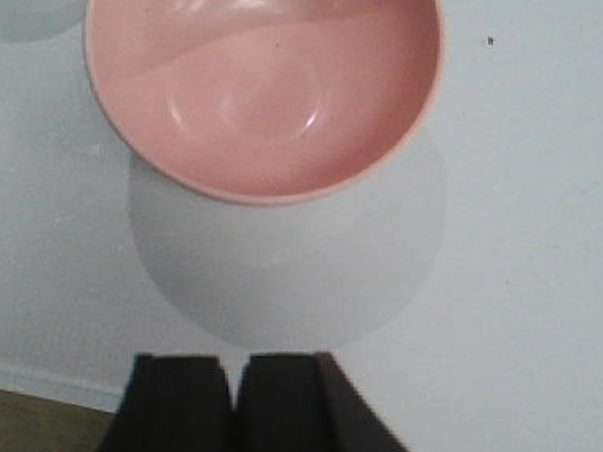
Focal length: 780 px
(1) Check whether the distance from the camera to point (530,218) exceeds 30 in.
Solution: No
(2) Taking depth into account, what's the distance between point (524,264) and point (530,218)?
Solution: 0.8 in
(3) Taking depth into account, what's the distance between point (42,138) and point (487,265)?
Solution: ~7.8 in
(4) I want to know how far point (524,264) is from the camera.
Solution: 13.5 in, roughly.
